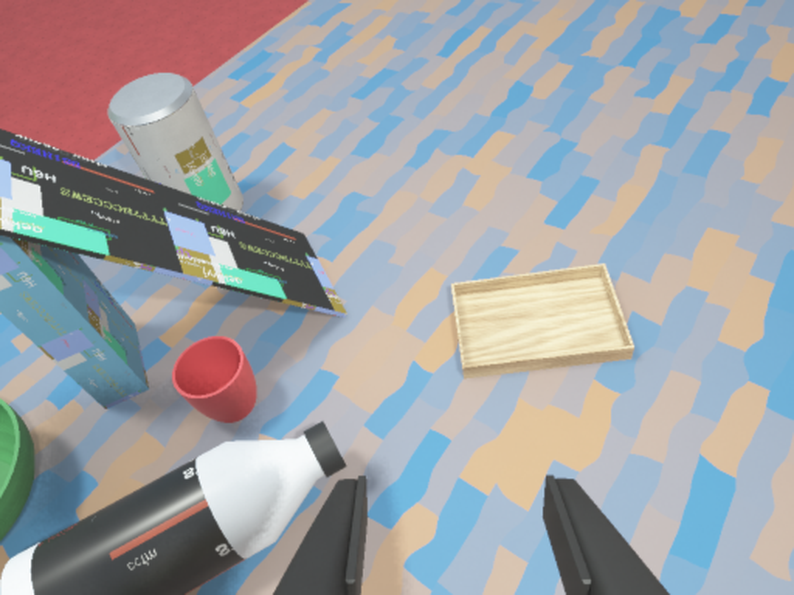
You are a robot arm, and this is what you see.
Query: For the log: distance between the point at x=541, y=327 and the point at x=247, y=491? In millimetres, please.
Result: 221
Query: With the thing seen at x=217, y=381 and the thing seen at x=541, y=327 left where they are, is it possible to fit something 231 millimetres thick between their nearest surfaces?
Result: no
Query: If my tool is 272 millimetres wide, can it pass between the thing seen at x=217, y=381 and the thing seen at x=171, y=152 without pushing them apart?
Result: no
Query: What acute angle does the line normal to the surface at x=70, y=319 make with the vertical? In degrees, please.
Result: 90
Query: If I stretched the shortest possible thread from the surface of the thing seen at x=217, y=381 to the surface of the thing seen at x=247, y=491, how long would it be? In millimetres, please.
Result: 30
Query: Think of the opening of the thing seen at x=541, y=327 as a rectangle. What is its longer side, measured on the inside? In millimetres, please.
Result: 106
